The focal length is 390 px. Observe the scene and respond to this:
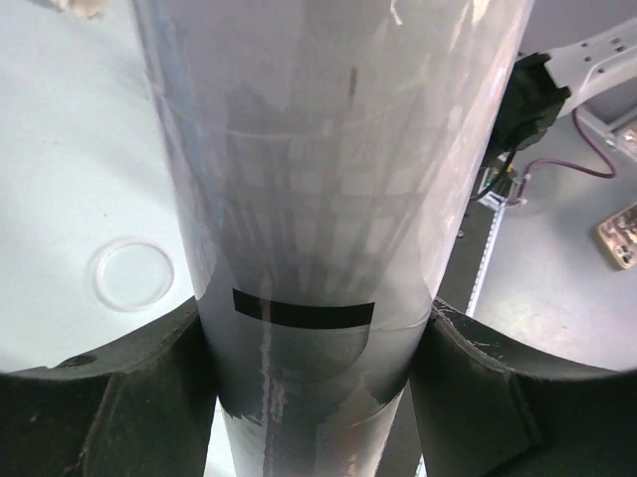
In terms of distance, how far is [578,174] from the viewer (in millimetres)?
628

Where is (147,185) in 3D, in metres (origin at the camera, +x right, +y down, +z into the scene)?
(-0.172, -0.056, 0.382)

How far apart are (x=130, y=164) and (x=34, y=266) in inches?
4.97

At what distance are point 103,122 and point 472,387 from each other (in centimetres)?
42.8

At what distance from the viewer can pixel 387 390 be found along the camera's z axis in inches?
3.97

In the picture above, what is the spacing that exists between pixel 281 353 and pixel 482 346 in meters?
0.043

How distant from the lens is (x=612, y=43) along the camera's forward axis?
0.395m

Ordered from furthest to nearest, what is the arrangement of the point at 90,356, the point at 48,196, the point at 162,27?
the point at 48,196 > the point at 90,356 > the point at 162,27

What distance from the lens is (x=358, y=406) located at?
9.9 centimetres

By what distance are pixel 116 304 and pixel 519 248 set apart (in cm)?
48.3

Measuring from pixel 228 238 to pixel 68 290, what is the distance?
1.072ft

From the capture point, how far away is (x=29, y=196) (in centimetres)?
34.2

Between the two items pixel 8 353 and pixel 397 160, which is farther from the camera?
pixel 8 353

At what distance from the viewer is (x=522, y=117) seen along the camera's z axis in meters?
0.411

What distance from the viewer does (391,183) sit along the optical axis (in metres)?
0.061

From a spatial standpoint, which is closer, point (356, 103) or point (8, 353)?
point (356, 103)

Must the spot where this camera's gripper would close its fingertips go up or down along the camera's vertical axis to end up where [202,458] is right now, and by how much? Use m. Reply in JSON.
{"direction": "down", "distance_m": 0.043}

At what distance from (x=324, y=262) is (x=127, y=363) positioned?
4.2 centimetres

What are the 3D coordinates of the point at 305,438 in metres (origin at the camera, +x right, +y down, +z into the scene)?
(-0.005, 0.054, 0.105)

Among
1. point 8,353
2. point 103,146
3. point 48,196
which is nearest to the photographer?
point 8,353

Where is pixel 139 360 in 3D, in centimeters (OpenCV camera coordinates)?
(-3.5, 2.3, 7.4)

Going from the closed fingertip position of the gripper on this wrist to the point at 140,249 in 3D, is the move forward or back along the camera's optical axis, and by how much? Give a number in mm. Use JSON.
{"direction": "forward", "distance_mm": 208}

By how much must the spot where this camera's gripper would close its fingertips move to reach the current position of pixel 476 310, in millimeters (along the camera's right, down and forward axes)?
(185, 64, 311)

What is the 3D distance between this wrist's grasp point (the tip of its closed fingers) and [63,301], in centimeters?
27.6

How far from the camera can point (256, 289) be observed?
0.241 ft

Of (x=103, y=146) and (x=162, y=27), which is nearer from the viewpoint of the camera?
(x=162, y=27)

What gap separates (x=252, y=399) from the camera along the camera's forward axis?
99mm
